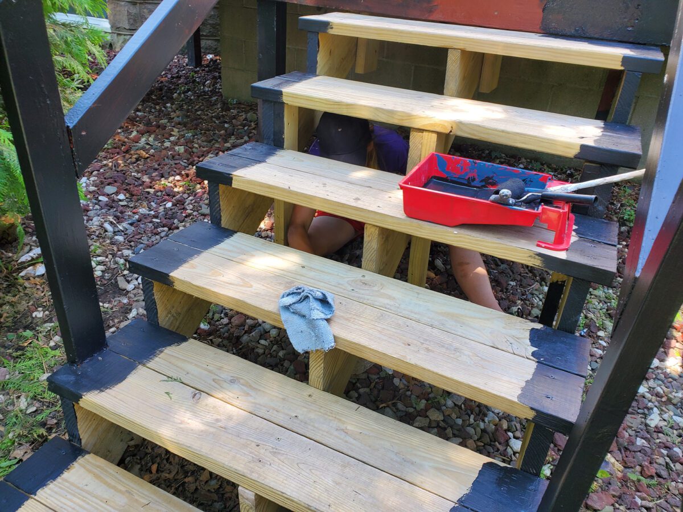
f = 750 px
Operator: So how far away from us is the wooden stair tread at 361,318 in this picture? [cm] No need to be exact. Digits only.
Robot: 160
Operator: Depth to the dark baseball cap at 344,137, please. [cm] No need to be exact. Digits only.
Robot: 221
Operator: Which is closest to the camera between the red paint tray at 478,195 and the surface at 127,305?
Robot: red paint tray at 478,195
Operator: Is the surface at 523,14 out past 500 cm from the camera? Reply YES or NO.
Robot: NO
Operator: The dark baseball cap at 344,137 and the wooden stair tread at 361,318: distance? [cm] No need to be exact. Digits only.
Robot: 78
